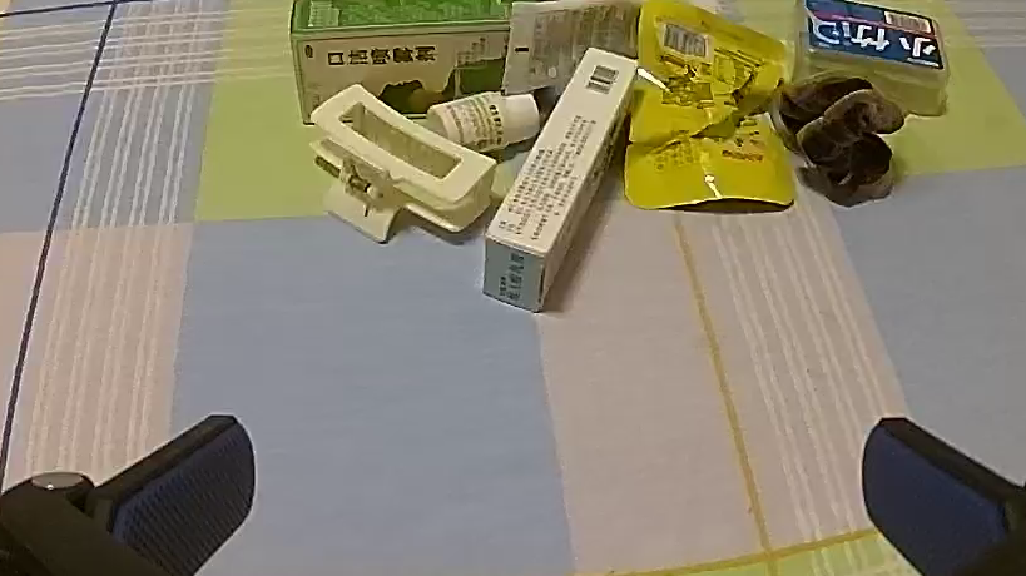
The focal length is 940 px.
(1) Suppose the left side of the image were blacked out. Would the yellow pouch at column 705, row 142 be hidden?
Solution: No
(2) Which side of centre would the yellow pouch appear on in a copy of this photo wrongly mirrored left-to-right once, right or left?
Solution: Left
